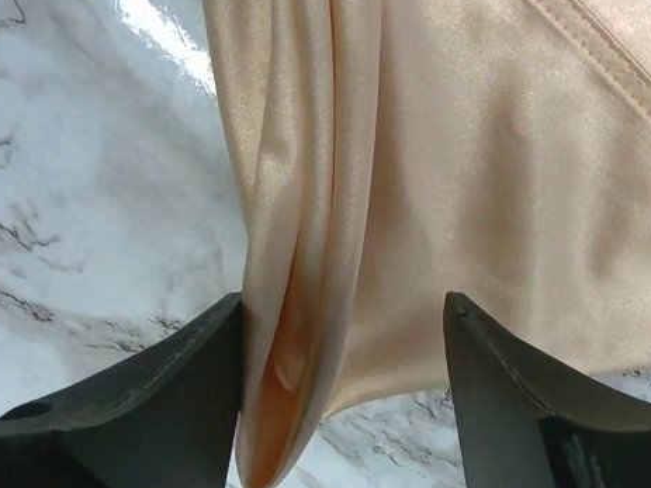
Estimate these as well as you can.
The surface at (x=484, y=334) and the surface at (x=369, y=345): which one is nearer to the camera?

surface at (x=484, y=334)

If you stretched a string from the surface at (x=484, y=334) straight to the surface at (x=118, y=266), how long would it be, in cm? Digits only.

12.2

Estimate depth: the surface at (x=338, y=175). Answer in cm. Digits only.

13.6

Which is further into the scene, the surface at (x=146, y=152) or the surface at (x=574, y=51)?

surface at (x=146, y=152)

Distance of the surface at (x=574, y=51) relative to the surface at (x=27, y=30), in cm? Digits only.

14.3

